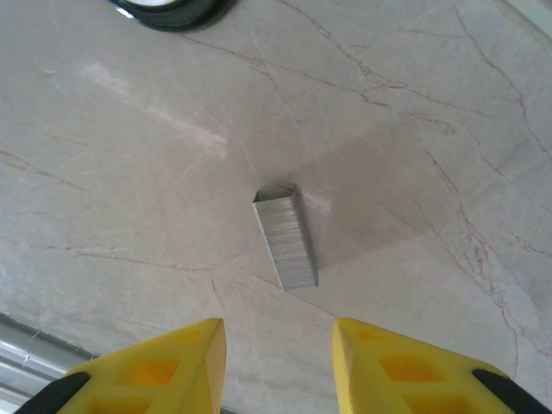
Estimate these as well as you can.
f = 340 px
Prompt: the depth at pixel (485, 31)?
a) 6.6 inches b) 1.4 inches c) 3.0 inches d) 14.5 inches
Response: c) 3.0 inches

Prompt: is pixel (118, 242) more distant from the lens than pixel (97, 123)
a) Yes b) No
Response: a) Yes

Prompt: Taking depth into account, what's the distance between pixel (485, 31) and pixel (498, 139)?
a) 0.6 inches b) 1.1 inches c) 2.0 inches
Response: b) 1.1 inches

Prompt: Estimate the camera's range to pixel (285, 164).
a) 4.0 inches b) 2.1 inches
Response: a) 4.0 inches

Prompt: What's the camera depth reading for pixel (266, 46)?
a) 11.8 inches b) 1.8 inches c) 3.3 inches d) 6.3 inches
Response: c) 3.3 inches

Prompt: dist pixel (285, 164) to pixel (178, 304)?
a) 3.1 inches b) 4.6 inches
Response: a) 3.1 inches

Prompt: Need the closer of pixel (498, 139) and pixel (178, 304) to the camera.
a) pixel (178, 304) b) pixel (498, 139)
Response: b) pixel (498, 139)

